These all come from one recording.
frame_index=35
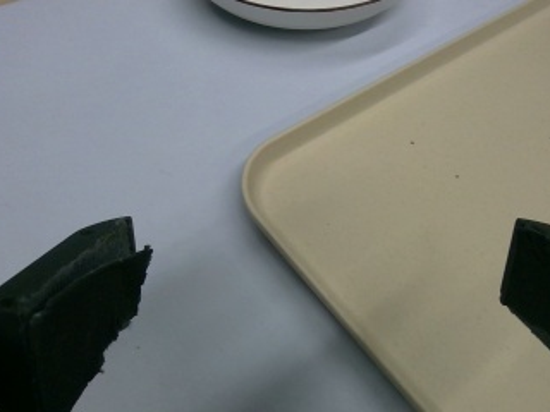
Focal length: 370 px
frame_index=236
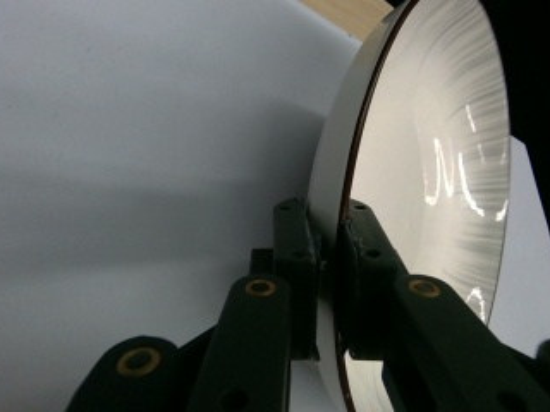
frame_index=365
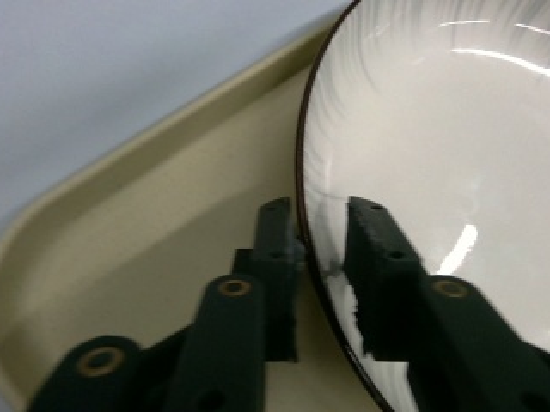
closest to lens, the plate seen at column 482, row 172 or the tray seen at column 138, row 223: the tray
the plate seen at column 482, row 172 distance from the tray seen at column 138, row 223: 5 inches
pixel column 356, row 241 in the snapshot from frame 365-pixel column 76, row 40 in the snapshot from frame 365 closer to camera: pixel column 356, row 241 in the snapshot from frame 365
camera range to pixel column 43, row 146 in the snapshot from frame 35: 8 inches
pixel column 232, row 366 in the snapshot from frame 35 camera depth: 6 inches
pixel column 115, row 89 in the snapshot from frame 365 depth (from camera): 5 inches
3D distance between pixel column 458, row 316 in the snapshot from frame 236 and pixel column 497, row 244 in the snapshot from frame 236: 6 inches
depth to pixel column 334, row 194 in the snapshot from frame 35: 8 inches
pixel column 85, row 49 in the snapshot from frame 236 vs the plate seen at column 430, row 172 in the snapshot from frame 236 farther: the plate seen at column 430, row 172 in the snapshot from frame 236
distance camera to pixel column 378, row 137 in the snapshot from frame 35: 8 inches
